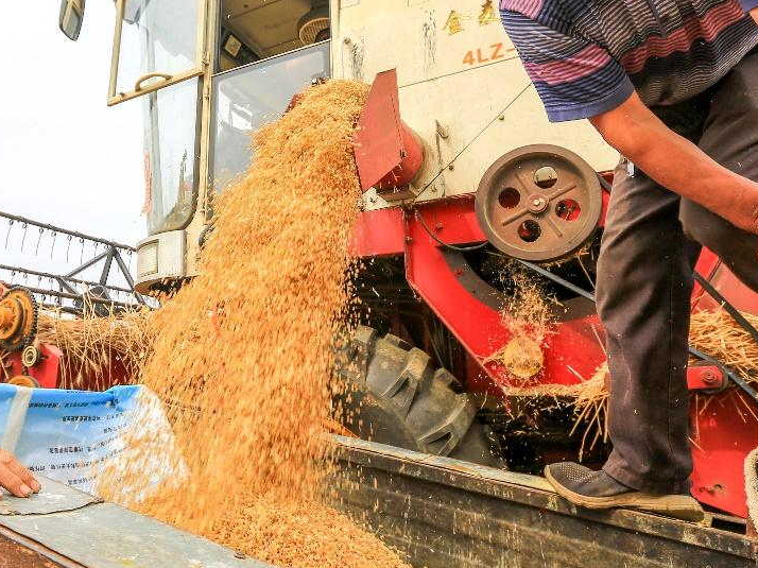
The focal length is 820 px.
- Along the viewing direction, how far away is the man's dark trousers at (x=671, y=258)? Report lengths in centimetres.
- About 129.5 cm.
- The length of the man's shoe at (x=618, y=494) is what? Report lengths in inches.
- About 10.8 in.
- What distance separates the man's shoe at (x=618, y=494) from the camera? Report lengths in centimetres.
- About 133.1 cm.
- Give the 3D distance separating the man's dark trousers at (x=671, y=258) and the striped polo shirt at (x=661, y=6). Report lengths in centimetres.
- About 39.4 cm.
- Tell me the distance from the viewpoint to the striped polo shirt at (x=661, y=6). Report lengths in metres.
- About 1.171 m.
